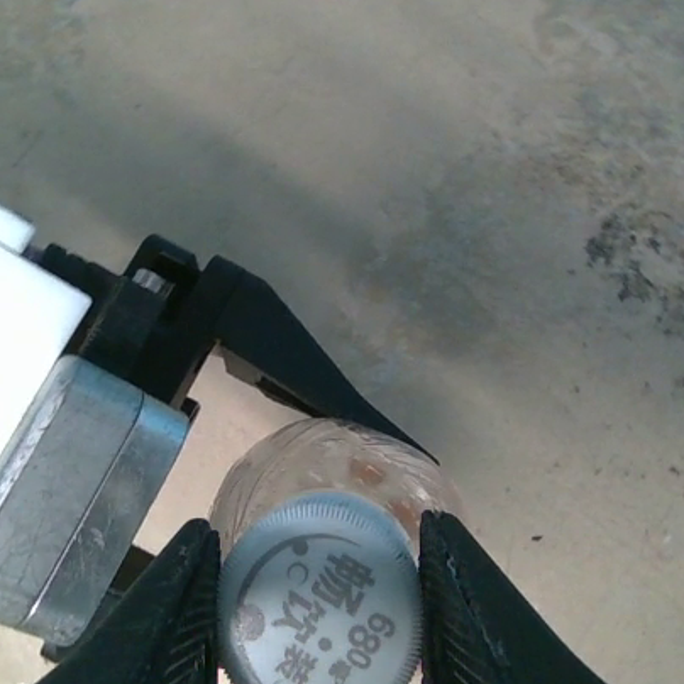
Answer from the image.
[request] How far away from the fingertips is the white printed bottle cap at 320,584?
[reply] 0.013 meters
